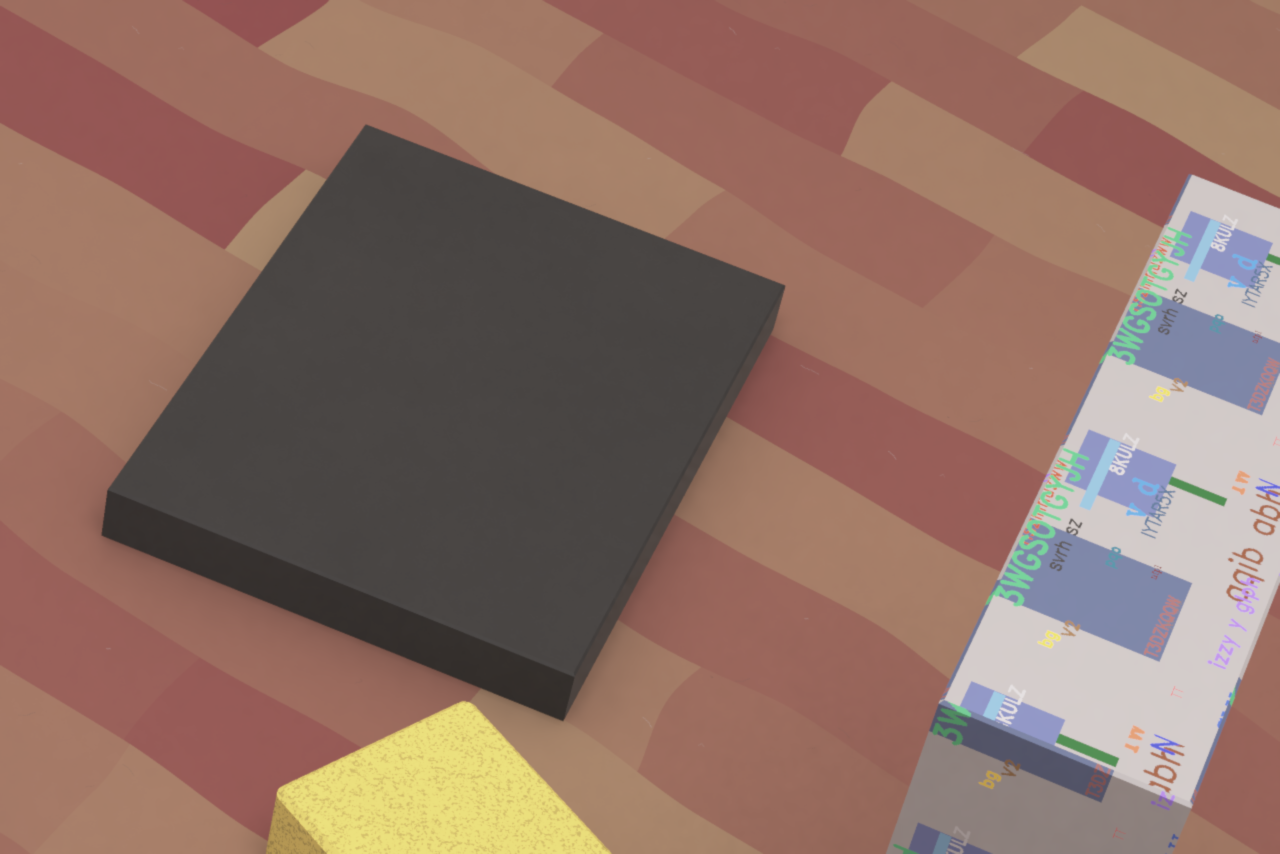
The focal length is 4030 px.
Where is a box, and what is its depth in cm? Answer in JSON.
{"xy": [449, 420], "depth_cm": 124.2}
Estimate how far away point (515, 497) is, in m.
1.223
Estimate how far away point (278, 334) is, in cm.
125.5
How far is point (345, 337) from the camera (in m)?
1.260
